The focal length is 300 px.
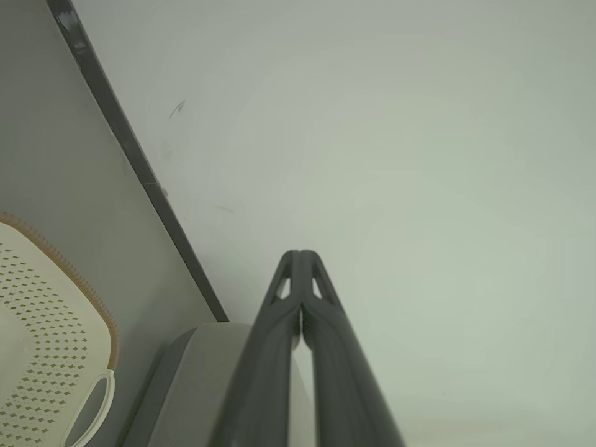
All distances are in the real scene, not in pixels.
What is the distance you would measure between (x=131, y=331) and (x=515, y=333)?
1157mm

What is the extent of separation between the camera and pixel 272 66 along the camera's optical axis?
0.658 meters

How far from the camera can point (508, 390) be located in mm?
1057

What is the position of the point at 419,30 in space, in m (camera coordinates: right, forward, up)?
(0.244, 0.600, 0.386)

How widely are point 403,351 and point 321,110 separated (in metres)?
0.871

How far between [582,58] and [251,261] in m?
0.914

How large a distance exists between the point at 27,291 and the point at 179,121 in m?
0.474

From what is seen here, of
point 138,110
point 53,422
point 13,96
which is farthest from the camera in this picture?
point 138,110

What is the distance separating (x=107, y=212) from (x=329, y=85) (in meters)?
0.609

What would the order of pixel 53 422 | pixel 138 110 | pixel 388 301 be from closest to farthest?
pixel 53 422, pixel 138 110, pixel 388 301

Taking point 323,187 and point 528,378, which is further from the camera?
point 528,378

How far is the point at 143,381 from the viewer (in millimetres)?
779

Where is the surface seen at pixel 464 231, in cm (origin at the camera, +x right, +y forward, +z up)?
(44.8, 79.2, -2.1)

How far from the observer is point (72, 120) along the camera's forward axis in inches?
26.52

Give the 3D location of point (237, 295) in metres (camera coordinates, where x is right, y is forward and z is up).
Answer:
(-0.201, 1.004, -0.241)

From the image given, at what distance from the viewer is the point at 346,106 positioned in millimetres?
685

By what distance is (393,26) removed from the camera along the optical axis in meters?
0.603

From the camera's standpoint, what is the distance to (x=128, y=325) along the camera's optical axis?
0.764 meters

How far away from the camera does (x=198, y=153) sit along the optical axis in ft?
2.520

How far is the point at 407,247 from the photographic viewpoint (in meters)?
0.840

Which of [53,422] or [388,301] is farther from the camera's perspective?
[388,301]

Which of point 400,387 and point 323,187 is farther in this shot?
point 400,387

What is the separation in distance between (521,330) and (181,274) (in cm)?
110.8
